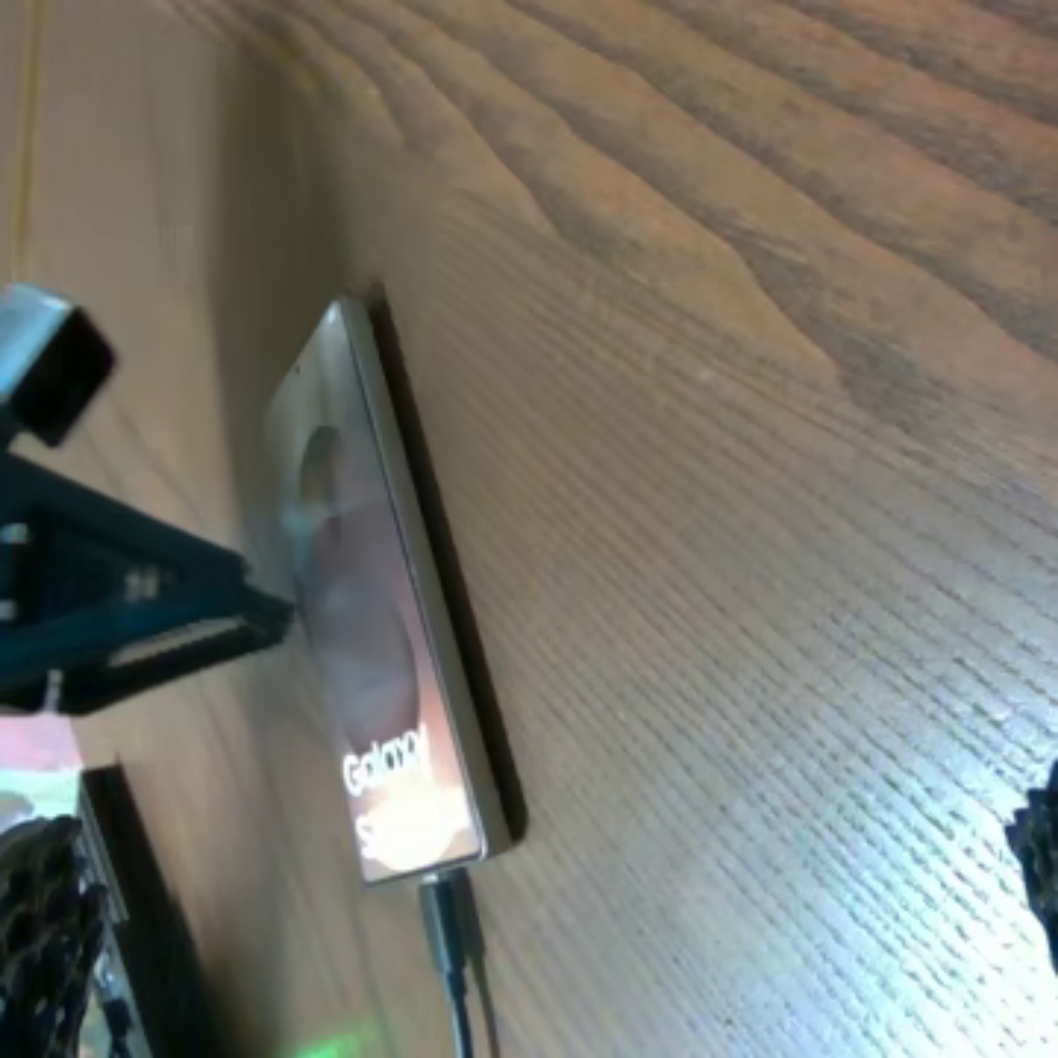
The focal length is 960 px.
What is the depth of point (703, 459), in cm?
18.2
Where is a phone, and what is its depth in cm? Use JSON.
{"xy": [374, 618], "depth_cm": 26.8}
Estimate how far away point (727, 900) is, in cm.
18.1
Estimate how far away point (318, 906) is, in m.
0.331
